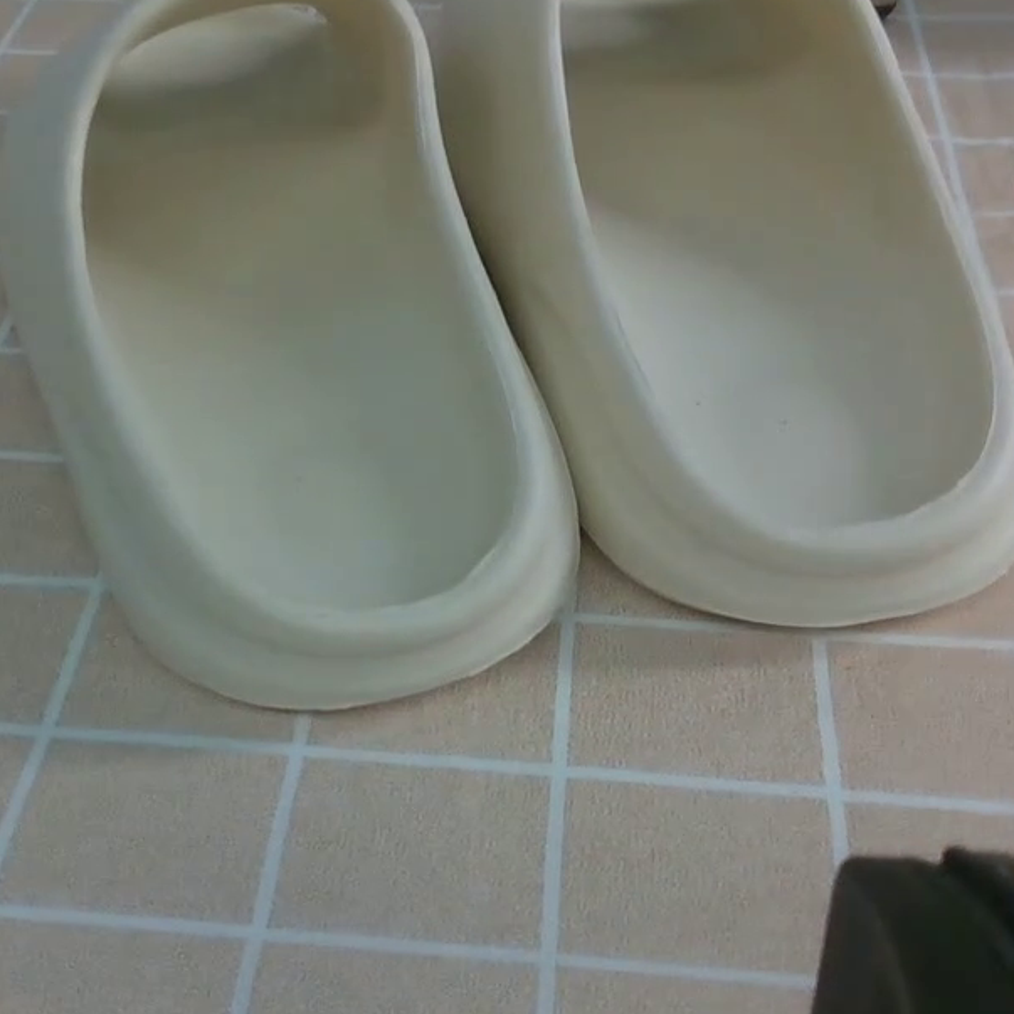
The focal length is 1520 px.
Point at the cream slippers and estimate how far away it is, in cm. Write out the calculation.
Pixel: (486, 318)
Endpoints: (36, 377), (957, 225)
Size in the image = √((957 - 36)² + (377 - 225)²) = 933 px
True size ≈ 19.8 cm
Depth = focal length × true size / size in the image = 1520 × 19.8 / 933 = 32.3 cm
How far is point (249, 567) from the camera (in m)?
0.286
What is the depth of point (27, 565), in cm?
32.2
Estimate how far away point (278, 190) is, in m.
0.379
